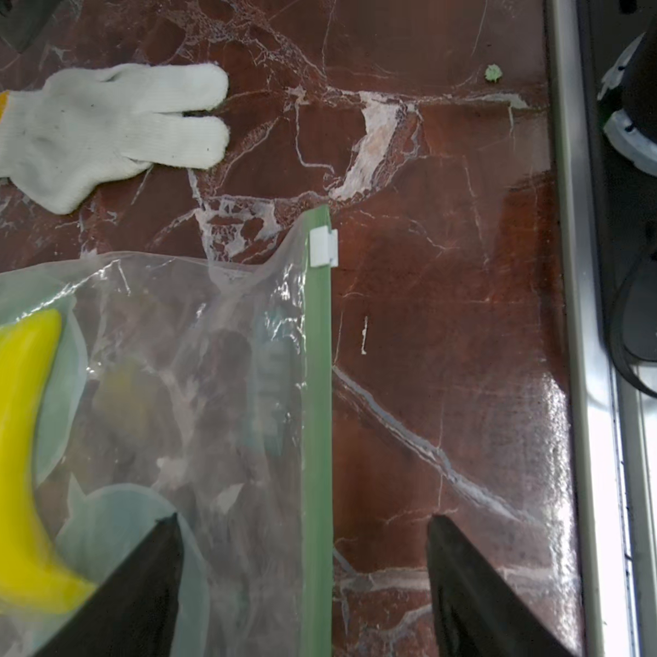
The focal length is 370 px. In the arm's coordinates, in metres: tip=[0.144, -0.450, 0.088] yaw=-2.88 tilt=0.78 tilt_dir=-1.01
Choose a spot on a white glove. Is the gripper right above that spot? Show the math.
White glove: pixel (81, 133)
Spot straight below the gripper: (352, 492)
Offset right in the picture ≈ -0.173 m
Offset up in the picture ≈ 0.209 m
Picture right, in the arm's axes = (cos(yaw), sin(yaw)) = (cos(-2.88), sin(-2.88)) = (-0.966, -0.259)
Picture up, in the arm's axes = (-sin(yaw), cos(yaw)) = (0.259, -0.966)
Move = offset right * picture right + offset up * picture up = -0.173 * (-0.966, -0.259) + 0.209 * (0.259, -0.966) = (0.221, -0.157) m
Target = tip + move = (0.144, -0.450) + (0.221, -0.157) = (0.365, -0.607) m
Distance to move = sqrt(0.221^2 + (-0.157)^2) = 0.271 m
Lined up (within 0.02 m)? 0.271 >= 0.02, so no
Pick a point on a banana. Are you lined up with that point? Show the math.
Banana: pixel (26, 573)
Spot straight below the gripper: (352, 492)
Offset right in the picture ≈ -0.161 m
Offset up in the picture ≈ -0.039 m
Picture right, in the arm's axes = (cos(yaw), sin(yaw)) = (cos(-2.88), sin(-2.88)) = (-0.966, -0.259)
Picture up, in the arm's axes = (-sin(yaw), cos(yaw)) = (0.259, -0.966)
Move = offset right * picture right + offset up * picture up = -0.161 * (-0.966, -0.259) + (-0.039) * (0.259, -0.966) = (0.145, 0.079) m
Target = tip + move = (0.144, -0.450) + (0.145, 0.079) = (0.289, -0.371) m
Distance to move = sqrt(0.145^2 + 0.079^2) = 0.165 m
Lined up (within 0.02 m)? 0.165 >= 0.02, so no
